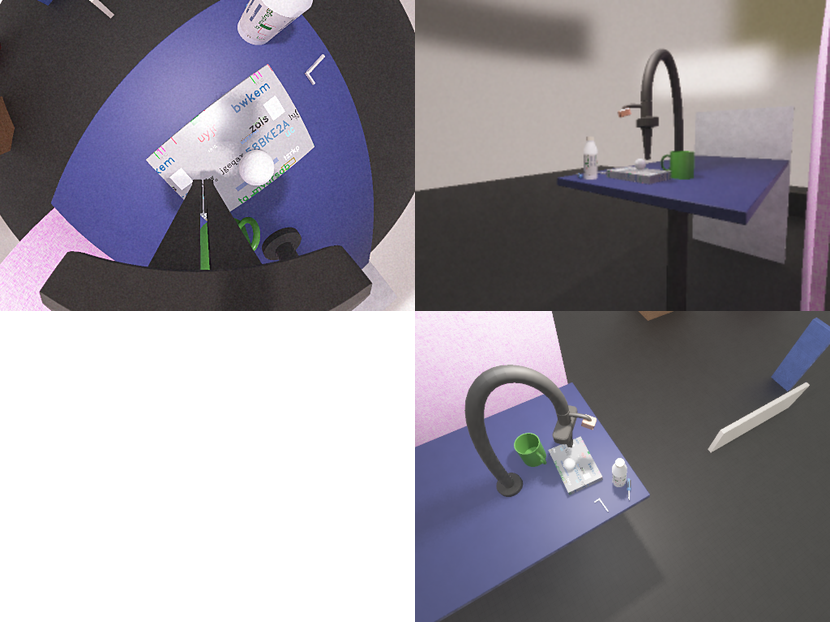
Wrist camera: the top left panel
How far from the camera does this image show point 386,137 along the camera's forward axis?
40.39 inches

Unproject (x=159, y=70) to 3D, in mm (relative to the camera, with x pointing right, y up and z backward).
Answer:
(-65, 115, -194)

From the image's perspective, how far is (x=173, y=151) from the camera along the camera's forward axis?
7.86 inches

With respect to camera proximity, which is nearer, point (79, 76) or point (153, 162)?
point (153, 162)

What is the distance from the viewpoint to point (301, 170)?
248 mm

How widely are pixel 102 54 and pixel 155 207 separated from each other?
1.08m

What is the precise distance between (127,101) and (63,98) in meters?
1.18

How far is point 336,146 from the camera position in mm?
239

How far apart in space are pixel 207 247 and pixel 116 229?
0.637ft

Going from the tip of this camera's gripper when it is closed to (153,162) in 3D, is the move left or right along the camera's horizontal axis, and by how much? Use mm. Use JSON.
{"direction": "left", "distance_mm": 65}

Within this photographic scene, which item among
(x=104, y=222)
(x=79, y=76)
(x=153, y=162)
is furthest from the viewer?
(x=79, y=76)

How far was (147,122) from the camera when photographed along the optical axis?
0.21 m

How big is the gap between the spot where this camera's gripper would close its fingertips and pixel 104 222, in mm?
252

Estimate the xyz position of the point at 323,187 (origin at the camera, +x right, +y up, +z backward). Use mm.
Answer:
(230, -64, -263)

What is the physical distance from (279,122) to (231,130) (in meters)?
0.07

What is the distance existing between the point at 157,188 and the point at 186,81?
0.17m

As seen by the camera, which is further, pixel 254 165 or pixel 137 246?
pixel 137 246

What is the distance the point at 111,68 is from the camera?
80.0 centimetres

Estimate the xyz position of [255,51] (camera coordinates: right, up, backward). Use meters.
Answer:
(0.068, 0.146, -0.190)

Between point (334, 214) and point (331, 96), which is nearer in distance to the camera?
point (331, 96)

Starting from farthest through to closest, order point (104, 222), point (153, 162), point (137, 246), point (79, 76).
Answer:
point (79, 76), point (137, 246), point (104, 222), point (153, 162)

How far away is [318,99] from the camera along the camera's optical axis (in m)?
0.21

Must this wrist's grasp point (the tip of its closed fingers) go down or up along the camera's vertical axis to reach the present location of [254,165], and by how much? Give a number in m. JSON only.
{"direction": "up", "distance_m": 0.022}

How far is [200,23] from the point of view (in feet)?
0.57

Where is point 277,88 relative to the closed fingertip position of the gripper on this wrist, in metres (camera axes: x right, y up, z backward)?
(0.093, 0.118, -0.016)

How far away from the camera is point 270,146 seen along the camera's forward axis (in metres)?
0.20

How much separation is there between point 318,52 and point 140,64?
281 millimetres
